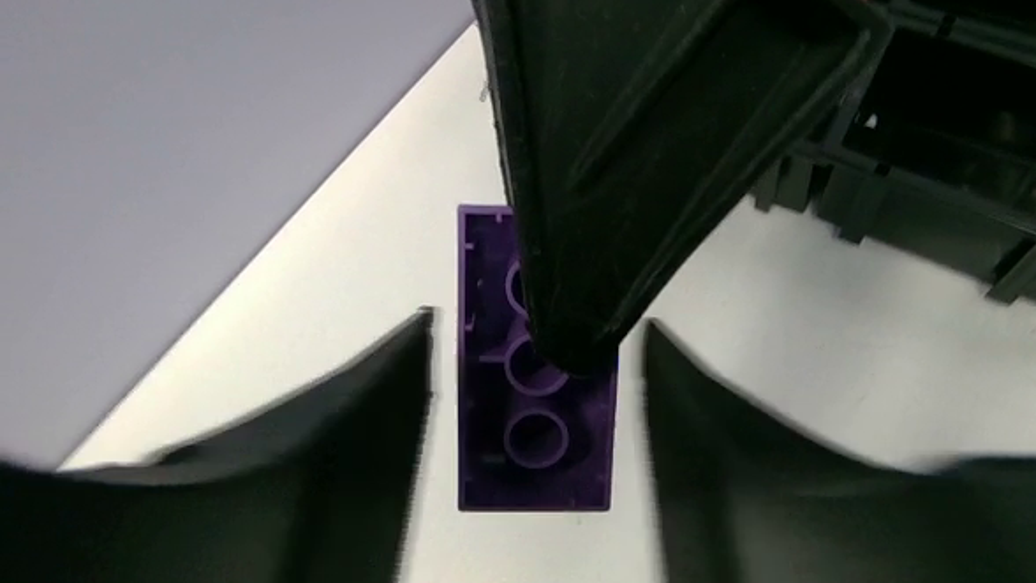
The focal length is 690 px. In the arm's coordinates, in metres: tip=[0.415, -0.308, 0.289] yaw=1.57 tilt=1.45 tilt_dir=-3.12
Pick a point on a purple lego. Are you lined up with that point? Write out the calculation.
Purple lego: pixel (534, 423)
Where the gripper would land if lowered vertically: (534, 329)
Error right in the picture ≈ 0.001 m
Error up in the picture ≈ -0.021 m
Picture right, in the arm's axes = (cos(yaw), sin(yaw)) = (cos(1.57), sin(1.57)) = (0.001, 1.000)
Picture up, in the arm's axes = (-sin(yaw), cos(yaw)) = (-1.000, 0.001)
Move = error right · picture right + error up · picture up = 0.001 · (0.001, 1.000) + (-0.021) · (-1.000, 0.001) = (0.021, 0.001) m
Target = tip + move = (0.415, -0.308) + (0.021, 0.001) = (0.436, -0.307) m
Length of the move = √(0.021² + 0.001²) = 0.021 m
Lined up (within 0.02 m)? 0.021 ≥ 0.02, so no
